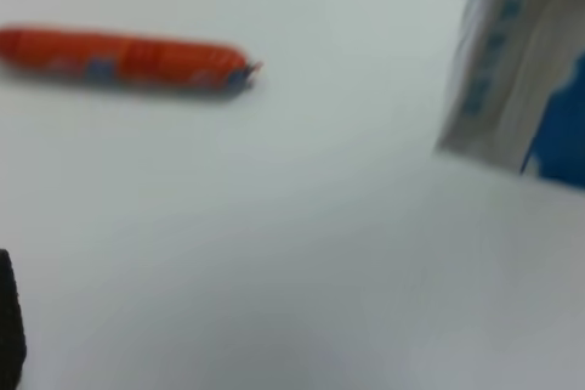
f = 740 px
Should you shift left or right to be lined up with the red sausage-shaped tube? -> left
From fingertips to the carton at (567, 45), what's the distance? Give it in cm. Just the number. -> 8
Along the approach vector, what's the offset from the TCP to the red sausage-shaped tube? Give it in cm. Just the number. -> 32
